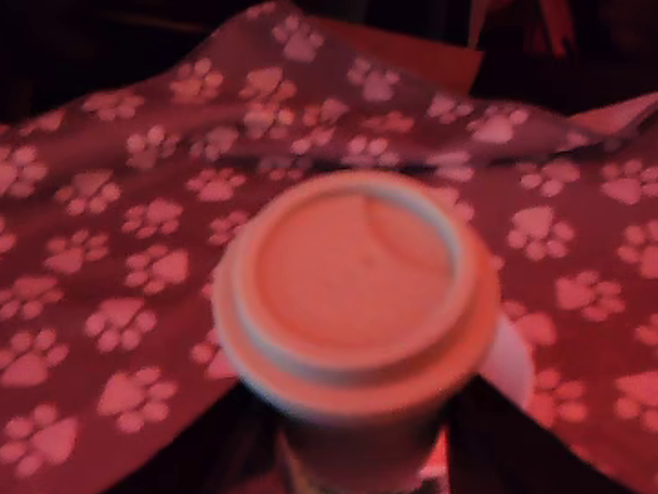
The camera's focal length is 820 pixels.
How far is the point at 177,183 from me, looking through this camera? A rough figure will do. 47 cm
What's the distance between the point at 483,11 and the coffee cup at 356,288? A rough figure will do. 119 cm
Hey, which is nearer the camera, the coffee cup at 356,288 or the point at 627,150? The coffee cup at 356,288
how much behind the point at 593,188 is the point at 483,11
A rough figure will do. 78 cm
